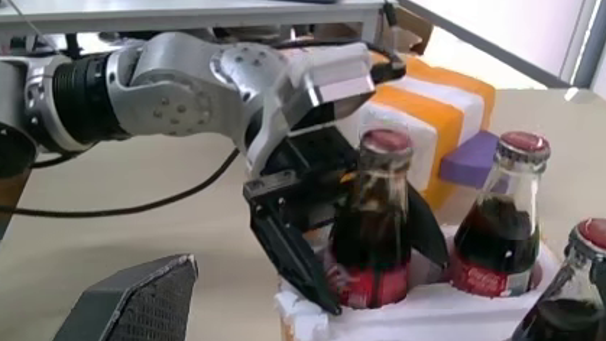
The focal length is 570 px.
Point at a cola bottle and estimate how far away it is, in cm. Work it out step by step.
Position in the image: (495, 250)
Edge pixels: (488, 295), (513, 132)
Size in pixels = √((513 - 488)² + (295 - 132)²) = 165 px
True size ≈ 9.3 cm
Depth = focal length × true size / size in pixels = 570 × 9.3 / 165 = 32.1 cm
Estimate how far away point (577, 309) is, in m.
0.238
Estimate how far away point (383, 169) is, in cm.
29.2
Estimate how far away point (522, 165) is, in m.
0.300
